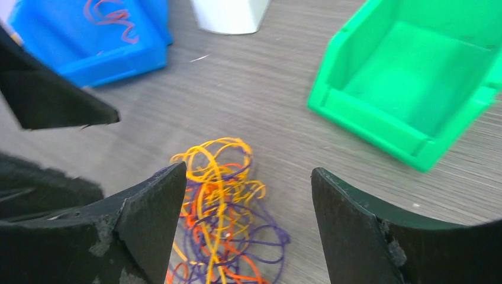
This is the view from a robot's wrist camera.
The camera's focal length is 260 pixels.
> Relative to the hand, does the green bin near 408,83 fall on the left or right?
right
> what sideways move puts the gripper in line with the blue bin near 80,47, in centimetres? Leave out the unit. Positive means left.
+26
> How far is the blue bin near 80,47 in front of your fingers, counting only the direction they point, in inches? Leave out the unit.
11
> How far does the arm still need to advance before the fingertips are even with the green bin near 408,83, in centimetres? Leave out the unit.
14
